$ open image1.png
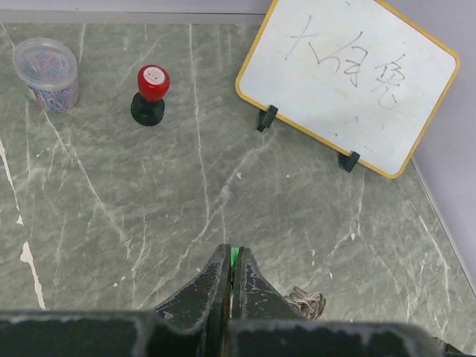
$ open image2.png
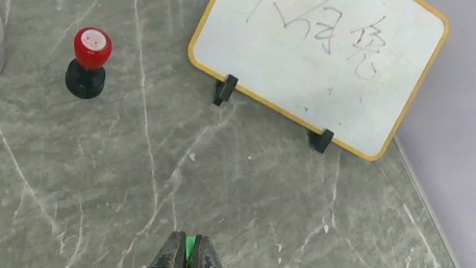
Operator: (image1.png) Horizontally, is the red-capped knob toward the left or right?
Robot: Left.
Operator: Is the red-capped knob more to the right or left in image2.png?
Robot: Left.
